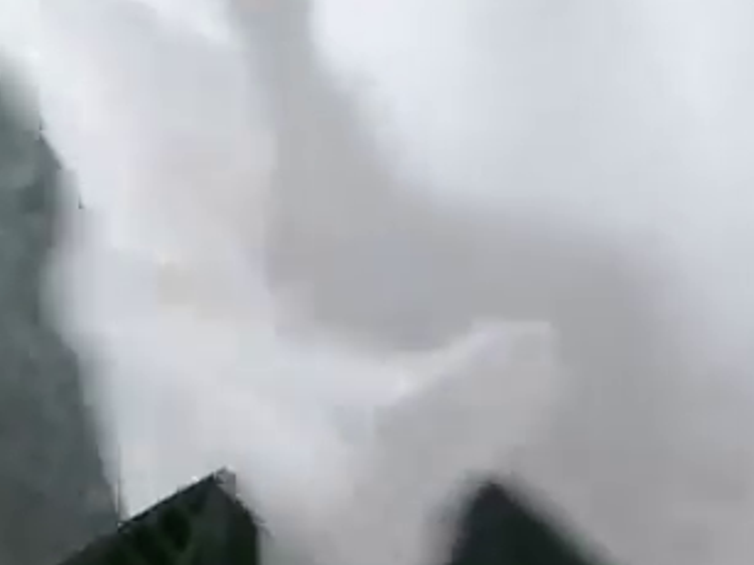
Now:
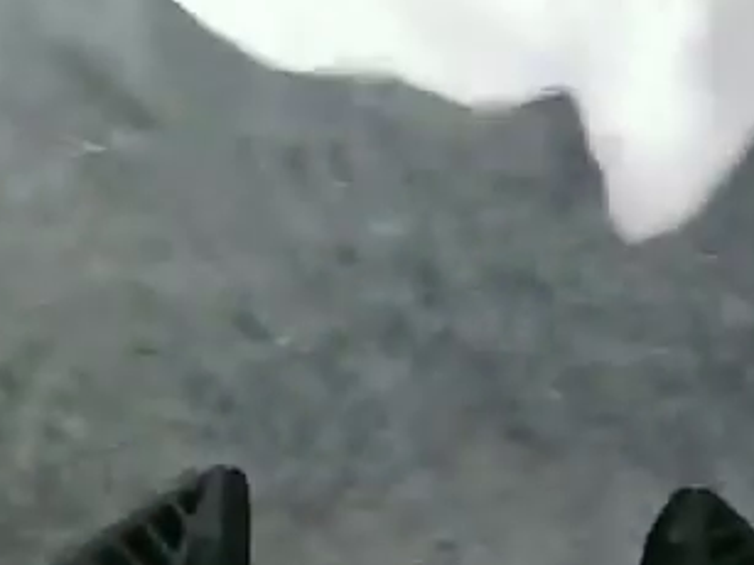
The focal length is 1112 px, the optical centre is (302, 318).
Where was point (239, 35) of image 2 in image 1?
[714, 110]
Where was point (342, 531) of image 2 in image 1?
out of view
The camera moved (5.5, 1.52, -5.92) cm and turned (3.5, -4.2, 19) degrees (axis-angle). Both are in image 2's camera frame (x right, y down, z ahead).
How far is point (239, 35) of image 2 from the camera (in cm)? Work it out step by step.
Match in image 1: (714, 110)
Lens distortion: small
Without the rotation = (714, 110) rotated by (-3.5, 4.2, -19) degrees = (720, 36)
Parallax in x = 720 - 239 = 481 px
Pixels from centre = 720 - 302 = 418 px
Depth = (focal length * move right - pixels from centre * move ahead) / parallax = (1112 * 5.5 - 418 * (-5.92)) / 481 = (6116 - (-2474.56)) / 481 = 8590.56 / 481 = 17.9 cm
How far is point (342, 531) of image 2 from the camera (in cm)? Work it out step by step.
Match in image 1: out of view, so can't triangulate
Depth by eye ~ 22.3 cm
